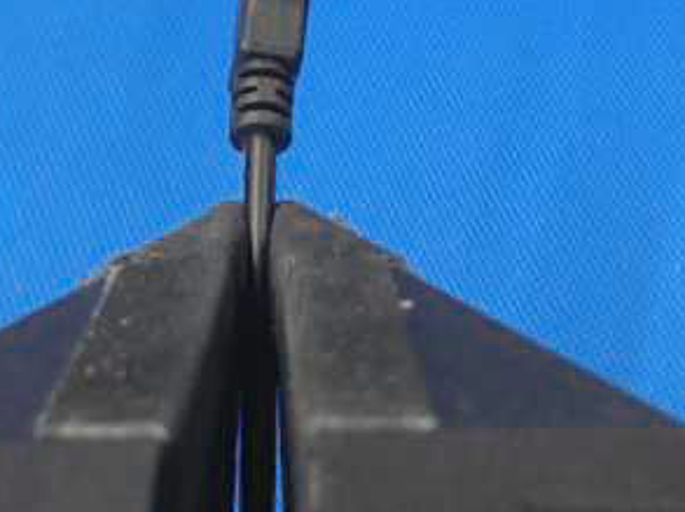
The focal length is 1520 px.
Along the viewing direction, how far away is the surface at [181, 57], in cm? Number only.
27.0
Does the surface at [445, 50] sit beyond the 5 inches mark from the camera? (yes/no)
yes
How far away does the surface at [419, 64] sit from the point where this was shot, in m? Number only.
0.277
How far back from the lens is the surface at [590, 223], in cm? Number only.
26.6
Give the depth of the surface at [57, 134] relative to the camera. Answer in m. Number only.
0.259
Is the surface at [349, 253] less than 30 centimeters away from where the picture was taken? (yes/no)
yes
